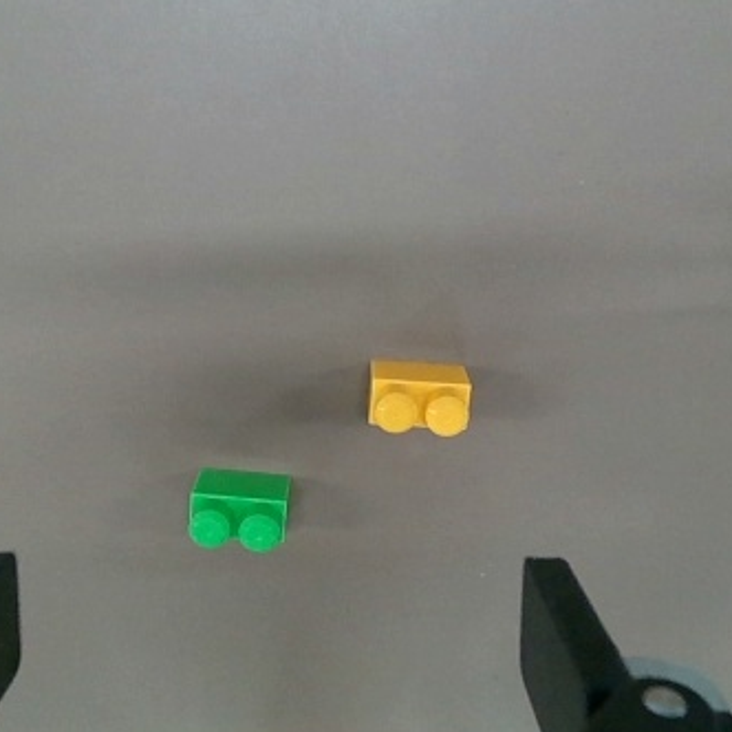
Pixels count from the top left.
Is the list [the yellow block near column 413, row 395, the green brick near column 237, row 506] already sorted by image x from largest to smallest, with x growing rightward?
yes
If I want to set a napkin beside the yellow block near column 413, row 395 on the side facing the green brick near column 237, row 506, which side of the yellow block near column 413, row 395 is that in the image, right or left?
left
